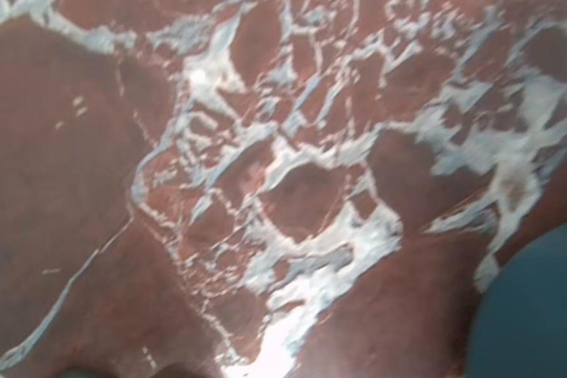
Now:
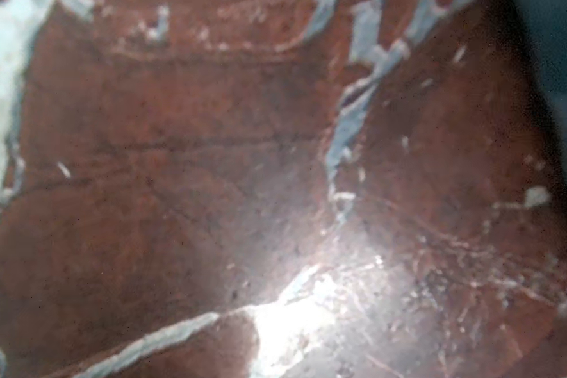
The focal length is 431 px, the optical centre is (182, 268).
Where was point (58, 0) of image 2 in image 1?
out of view
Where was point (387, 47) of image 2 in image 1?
out of view
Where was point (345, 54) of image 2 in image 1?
out of view
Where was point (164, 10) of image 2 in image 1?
out of view
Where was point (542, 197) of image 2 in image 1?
out of view
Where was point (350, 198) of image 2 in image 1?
out of view
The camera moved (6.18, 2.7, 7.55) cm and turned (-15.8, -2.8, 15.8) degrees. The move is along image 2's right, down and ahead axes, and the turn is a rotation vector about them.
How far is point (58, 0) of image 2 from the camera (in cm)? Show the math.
In image 1: out of view, so can't triangulate
Depth ≈ 6.4 cm
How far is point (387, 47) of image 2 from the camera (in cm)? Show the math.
In image 1: out of view, so can't triangulate
Depth ≈ 7.0 cm
